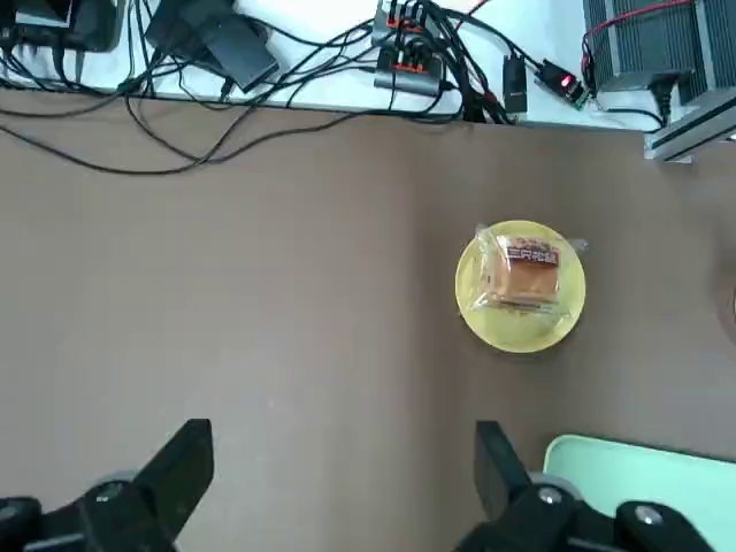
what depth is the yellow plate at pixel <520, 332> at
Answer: approximately 63.2 cm
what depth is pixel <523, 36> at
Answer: approximately 68.0 cm
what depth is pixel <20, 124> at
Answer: approximately 64.2 cm
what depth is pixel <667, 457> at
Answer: approximately 62.4 cm
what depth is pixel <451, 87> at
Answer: approximately 65.8 cm
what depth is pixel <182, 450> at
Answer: approximately 11.9 cm
